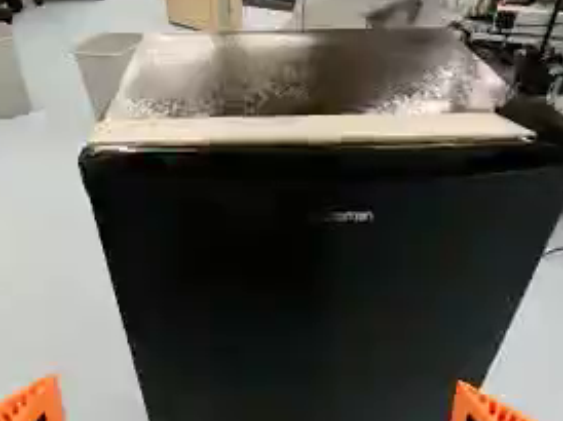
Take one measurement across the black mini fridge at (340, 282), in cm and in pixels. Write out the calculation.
Actual size ≈ 45.8 cm
Opposite edges: (113, 288), (530, 277)
Apparent size = √((530 − 113)² + (288 − 277)²) = 417 px
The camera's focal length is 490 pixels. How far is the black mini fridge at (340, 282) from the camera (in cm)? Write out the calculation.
Depth = focal length × actual size ÷ apparent size = 490 × 45.8 ÷ 417 = 53.8 cm
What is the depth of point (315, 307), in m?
0.556
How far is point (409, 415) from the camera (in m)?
0.699
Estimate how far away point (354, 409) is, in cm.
68.5
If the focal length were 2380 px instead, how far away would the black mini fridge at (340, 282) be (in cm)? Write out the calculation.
Depth = focal length × actual size ÷ apparent size = 2380 × 45.8 ÷ 417 = 261.4 cm
